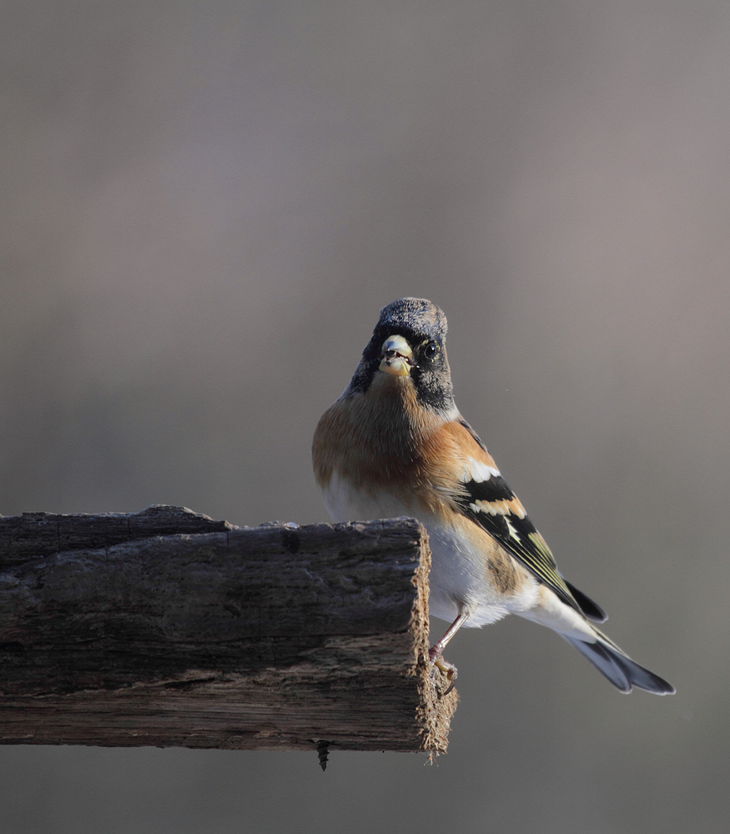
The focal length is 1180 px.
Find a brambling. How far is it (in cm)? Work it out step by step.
Location: (449, 495)
Endpoints: (359, 365), (619, 689)
Size in pixels = √((619 − 359)² + (689 − 365)²) = 415 px
Real size ≈ 11.4 cm
Distance = focal length × real size ÷ size in pixels = 1180 × 11.4 ÷ 415 = 32.4 cm
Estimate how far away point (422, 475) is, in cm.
31.3
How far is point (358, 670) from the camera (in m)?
0.235
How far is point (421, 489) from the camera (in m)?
0.312
